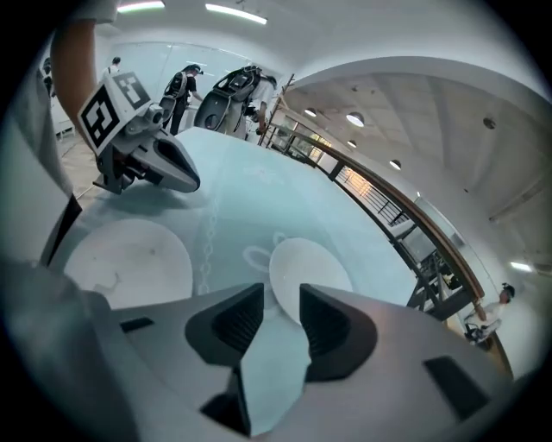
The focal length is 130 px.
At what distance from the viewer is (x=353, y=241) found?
0.359m

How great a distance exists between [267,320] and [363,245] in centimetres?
37.6

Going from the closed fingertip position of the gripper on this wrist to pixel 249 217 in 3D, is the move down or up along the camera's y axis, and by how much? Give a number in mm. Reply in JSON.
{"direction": "up", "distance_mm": 56}

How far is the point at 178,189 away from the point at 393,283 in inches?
22.09

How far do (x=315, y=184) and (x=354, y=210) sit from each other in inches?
9.99

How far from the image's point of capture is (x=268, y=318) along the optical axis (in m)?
0.123

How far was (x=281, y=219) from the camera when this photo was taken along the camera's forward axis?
0.277 m

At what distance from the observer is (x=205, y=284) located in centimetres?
12.1

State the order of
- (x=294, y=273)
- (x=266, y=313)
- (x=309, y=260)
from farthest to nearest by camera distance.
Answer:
1. (x=309, y=260)
2. (x=294, y=273)
3. (x=266, y=313)

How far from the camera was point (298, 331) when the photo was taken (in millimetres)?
123

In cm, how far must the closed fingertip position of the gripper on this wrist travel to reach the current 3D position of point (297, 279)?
8.6

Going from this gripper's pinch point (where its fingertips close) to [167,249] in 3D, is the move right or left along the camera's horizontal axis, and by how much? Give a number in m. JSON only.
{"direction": "left", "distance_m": 0.123}

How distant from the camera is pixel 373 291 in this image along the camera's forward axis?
23.1 centimetres

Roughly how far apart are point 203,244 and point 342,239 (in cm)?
32.9

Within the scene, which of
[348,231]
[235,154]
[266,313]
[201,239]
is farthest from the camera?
[235,154]

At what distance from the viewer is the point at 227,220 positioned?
0.675ft

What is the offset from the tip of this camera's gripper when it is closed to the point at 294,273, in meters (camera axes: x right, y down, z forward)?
(0.026, 0.028, 0.078)

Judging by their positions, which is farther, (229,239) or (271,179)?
(271,179)

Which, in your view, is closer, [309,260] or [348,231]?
[309,260]

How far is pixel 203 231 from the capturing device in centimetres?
16.9

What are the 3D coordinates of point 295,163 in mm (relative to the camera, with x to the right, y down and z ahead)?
(93, -368, 819)

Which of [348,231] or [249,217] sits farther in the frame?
[348,231]

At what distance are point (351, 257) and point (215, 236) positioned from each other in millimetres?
299

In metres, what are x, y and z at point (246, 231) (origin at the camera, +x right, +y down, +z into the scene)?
(-0.058, 0.021, 0.208)

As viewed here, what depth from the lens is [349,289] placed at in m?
0.200

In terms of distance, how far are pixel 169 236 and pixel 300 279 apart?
0.185 m

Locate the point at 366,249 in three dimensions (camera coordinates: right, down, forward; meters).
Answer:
(0.271, 0.098, 0.363)
